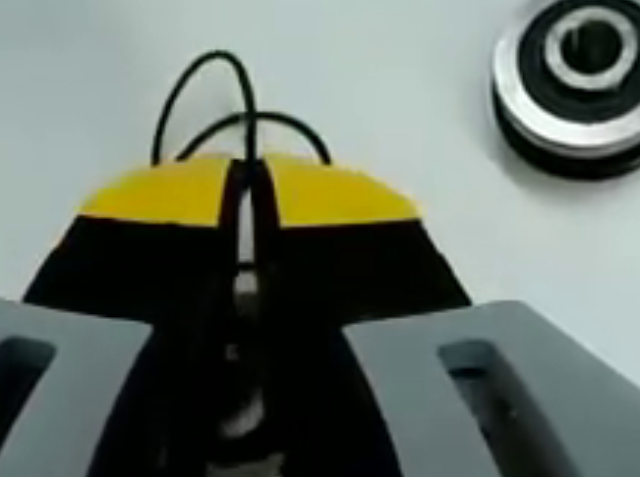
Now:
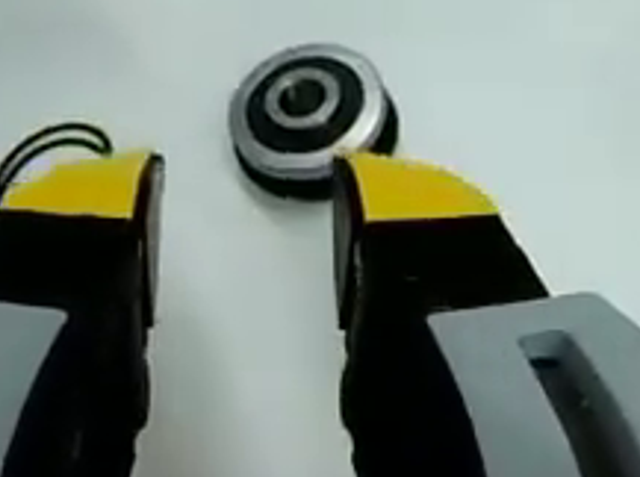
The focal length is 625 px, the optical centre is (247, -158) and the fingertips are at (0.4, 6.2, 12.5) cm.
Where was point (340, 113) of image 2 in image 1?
[631, 66]
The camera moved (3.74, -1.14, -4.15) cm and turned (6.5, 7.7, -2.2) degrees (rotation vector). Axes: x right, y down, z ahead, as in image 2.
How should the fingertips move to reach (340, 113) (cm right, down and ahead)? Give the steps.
Match in image 1: (631, 66)
Lens distortion: too large to triangulate
Estimated depth ≈ 14.5 cm
Right of the camera ≈ 2.3 cm
Down from the camera ≈ 6.8 cm
From the fingertips = (right, down, depth) - fingertips = (2.3, 6.8, 14.5) - (0.4, 6.2, 12.5) = (1.9, 0.6, 2.0) cm
Between the fingers? no
